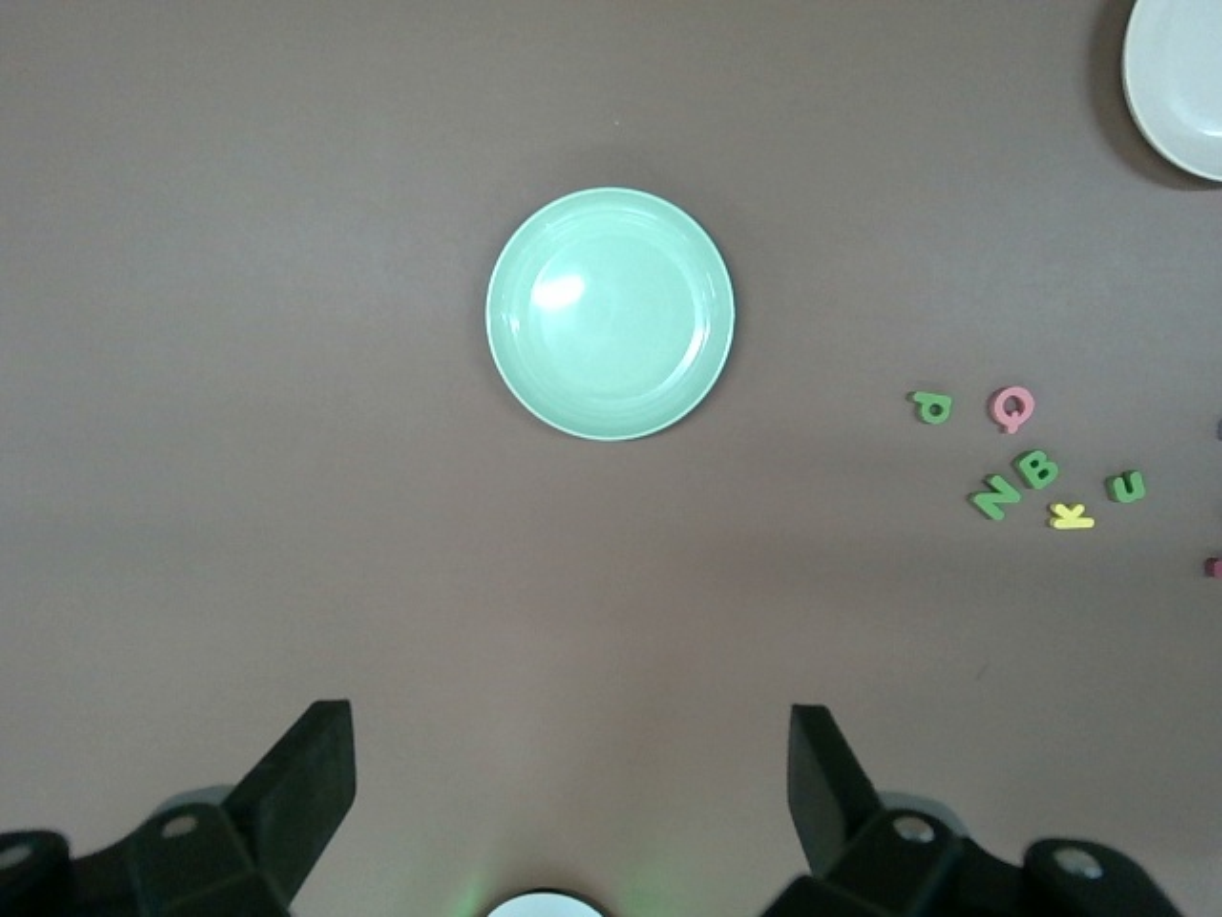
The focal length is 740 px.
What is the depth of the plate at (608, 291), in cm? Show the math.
Physical size ≈ 20.0 cm
Edge pixels: (611, 188), (611, 440)
Size in pixels = 440 - 188 = 252 px
Distance from the camera = focal length * physical size / size in pixels = 740 * 20.0 / 252 = 58.7 cm
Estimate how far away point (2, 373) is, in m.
0.64
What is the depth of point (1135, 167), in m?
0.59
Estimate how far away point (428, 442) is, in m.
0.64
